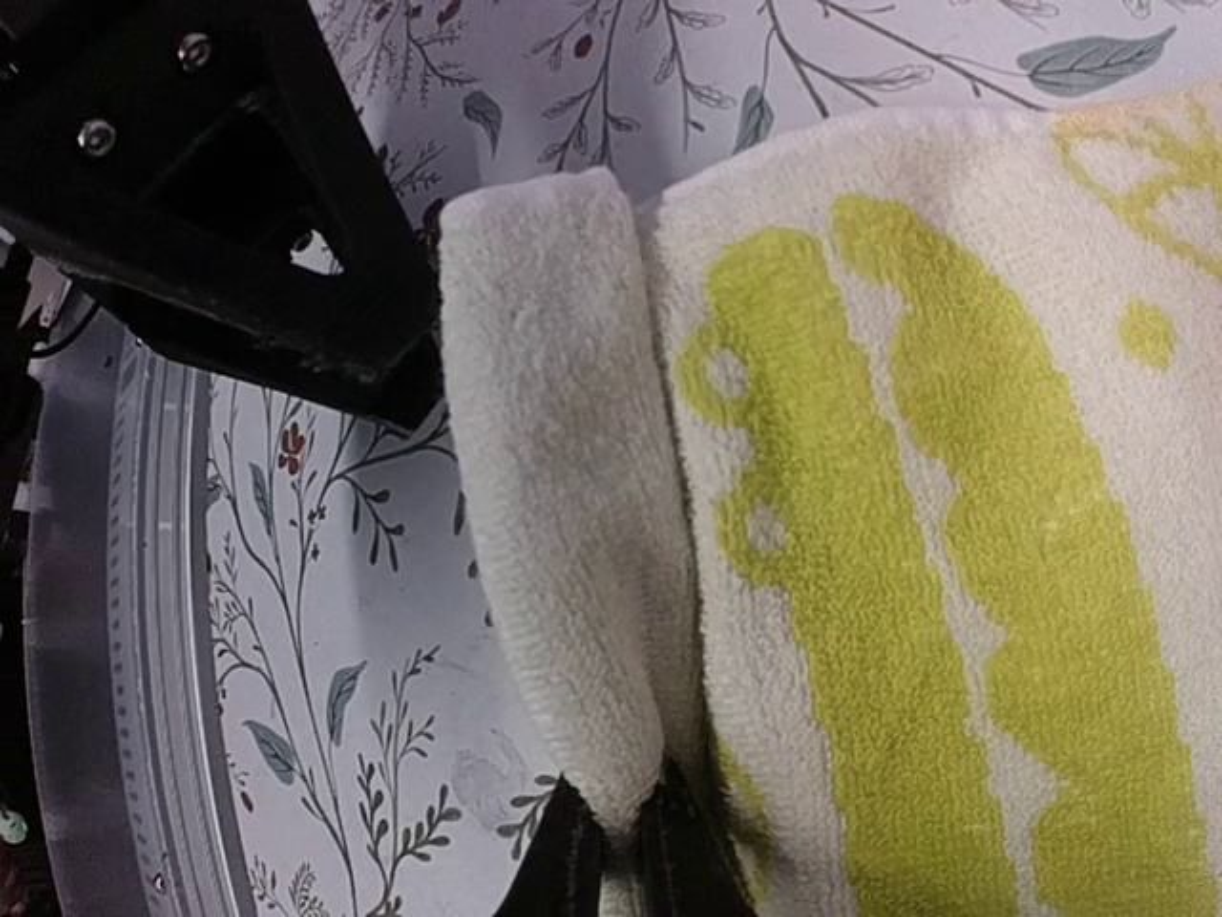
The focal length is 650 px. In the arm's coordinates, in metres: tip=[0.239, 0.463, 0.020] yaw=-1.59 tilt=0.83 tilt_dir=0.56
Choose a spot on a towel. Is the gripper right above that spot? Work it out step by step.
Towel: pixel (837, 434)
Spot straight below the gripper: (662, 768)
Error right in the image ≈ 0.036 m
Error up in the image ≈ 0.051 m
Image right, in the arm's axes = (cos(yaw), sin(yaw)) = (cos(-1.59), sin(-1.59)) = (-0.019, -1.000)
Image up, in the arm's axes = (-sin(yaw), cos(yaw)) = (1.000, -0.019)
Move = error right × image right + error up × image up = 0.036 × (-0.019, -1.000) + 0.051 × (1.000, -0.019) = (0.050, -0.037) m
New position = tip + move = (0.239, 0.463) + (0.050, -0.037) = (0.289, 0.426) m
Distance to move = √(0.050² + (-0.037)²) = 0.062 m
Lined up (within 0.02 m)? 0.062 ≥ 0.02, so no
